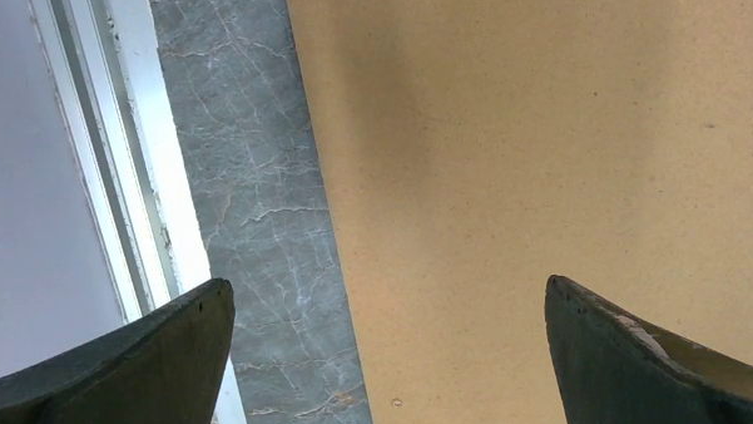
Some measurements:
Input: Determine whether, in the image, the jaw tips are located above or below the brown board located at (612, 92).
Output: In the image, the jaw tips are below the brown board located at (612, 92).
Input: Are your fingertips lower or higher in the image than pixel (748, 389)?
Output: In the image, the fingertips appear higher than pixel (748, 389).
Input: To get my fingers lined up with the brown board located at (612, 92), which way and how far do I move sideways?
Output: It's 8.5 cm to the right.
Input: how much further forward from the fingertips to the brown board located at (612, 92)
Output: Around 8.6 cm forward.
